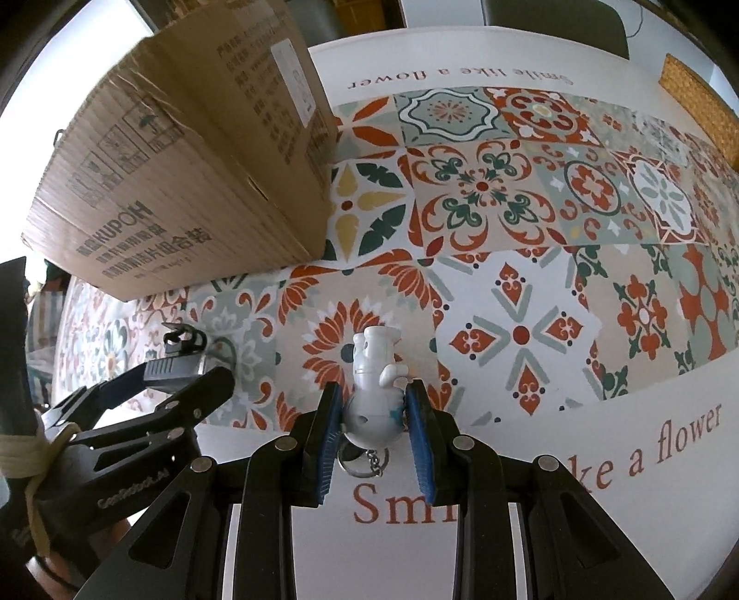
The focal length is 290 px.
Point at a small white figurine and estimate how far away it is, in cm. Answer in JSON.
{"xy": [373, 411], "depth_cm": 10.6}
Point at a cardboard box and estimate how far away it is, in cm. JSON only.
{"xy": [188, 169], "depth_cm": 8.3}
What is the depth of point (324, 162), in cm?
17.6
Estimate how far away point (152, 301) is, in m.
0.206
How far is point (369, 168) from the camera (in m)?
0.189
